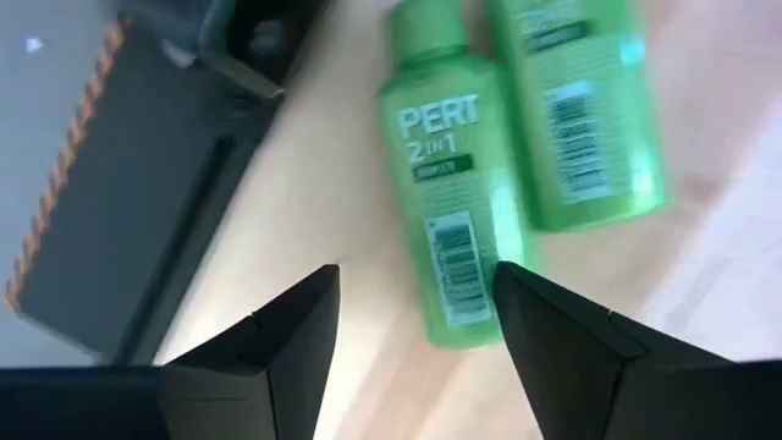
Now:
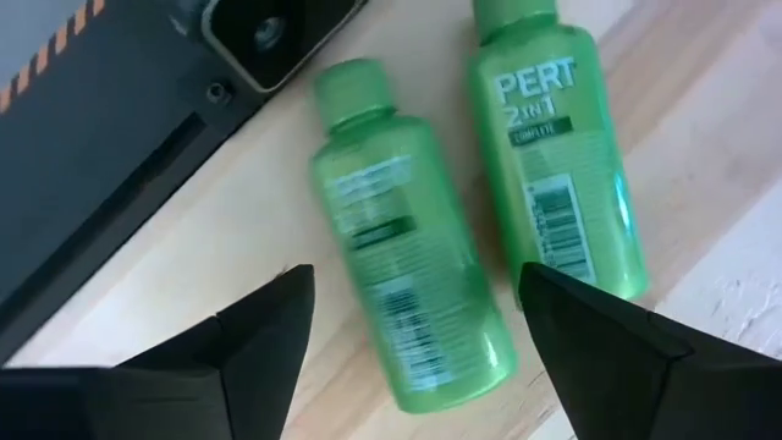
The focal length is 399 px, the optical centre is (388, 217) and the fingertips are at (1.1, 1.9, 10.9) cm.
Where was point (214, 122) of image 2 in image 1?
[247, 133]
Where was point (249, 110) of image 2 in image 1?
[268, 118]
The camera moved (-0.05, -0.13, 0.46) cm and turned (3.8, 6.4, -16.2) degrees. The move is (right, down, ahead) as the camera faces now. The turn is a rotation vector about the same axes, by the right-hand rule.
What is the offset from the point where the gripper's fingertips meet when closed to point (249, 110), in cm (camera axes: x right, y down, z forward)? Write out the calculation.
In image 1: (268, 118)
Lens distortion: small
Corrected for the turn = (268, 118) rotated by (-3.8, -6.4, 16.2) degrees = (251, 106)
Parallax in y = 106 − 110 = -4 px, too small to triangulate
Estimated depth ≈ 11.5 cm
Right of the camera = (x − centre x) × depth / focal length = (249 − 388) × 11.5 / 399 = -4.0 cm
Down from the camera = (y − centre y) × depth / focal length = (110 − 217) × 11.5 / 399 = -3.1 cm
Offset = (right, down, depth) − fingertips = (-4.0, -3.1, 11.5) − (1.1, 1.9, 10.9) = (-5.1, -5.0, 0.6) cm
Between the fingers? no
